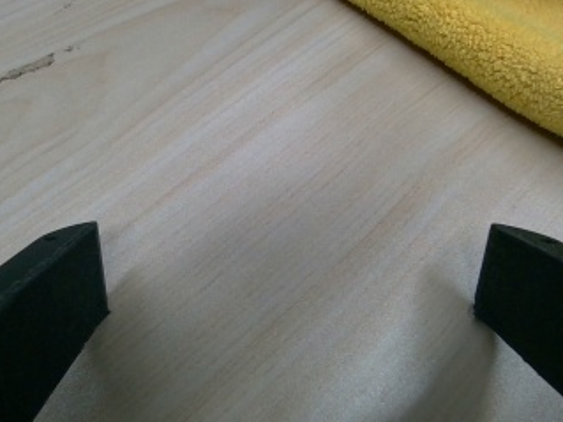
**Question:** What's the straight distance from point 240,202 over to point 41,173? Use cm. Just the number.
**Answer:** 6.1

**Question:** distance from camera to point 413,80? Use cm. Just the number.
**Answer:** 13.6

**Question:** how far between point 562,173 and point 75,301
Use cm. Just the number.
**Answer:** 13.7

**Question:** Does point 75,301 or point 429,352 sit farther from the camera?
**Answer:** point 429,352

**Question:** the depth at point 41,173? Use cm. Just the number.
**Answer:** 11.0

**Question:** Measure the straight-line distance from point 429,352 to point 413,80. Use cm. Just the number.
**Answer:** 9.0

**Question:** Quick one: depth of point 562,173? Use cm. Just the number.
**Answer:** 12.1

